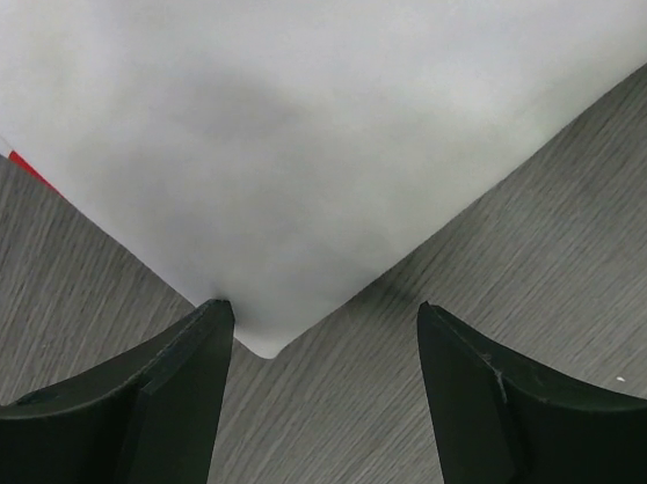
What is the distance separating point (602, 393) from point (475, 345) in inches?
1.18

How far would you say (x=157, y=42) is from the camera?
0.130m

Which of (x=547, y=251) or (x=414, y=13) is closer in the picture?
(x=414, y=13)

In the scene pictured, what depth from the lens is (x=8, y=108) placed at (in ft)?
0.454

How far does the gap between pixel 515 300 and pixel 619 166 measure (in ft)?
0.174

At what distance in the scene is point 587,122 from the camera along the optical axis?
0.439 ft

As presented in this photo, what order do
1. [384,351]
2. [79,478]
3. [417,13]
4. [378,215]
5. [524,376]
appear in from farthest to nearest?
[384,351], [378,215], [417,13], [524,376], [79,478]

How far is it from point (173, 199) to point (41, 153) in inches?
1.68

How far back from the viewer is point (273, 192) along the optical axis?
14.2 cm

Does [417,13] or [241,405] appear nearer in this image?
[417,13]

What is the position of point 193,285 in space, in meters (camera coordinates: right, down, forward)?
(-0.045, 0.015, 0.158)

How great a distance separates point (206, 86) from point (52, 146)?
2.11 inches

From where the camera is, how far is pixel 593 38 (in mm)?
125

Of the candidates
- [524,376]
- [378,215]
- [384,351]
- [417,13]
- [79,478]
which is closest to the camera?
[79,478]

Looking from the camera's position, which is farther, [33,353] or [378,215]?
[33,353]

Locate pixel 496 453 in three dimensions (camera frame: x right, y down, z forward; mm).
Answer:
(31, 38, 78)

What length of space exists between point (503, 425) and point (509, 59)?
99 millimetres

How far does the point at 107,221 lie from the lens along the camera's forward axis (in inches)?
5.96

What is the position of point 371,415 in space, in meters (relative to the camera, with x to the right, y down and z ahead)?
(0.019, 0.068, 0.175)

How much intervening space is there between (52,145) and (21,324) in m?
0.074

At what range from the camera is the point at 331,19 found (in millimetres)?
124

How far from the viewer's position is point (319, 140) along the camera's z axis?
0.445 ft

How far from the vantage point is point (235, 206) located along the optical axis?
0.475 feet
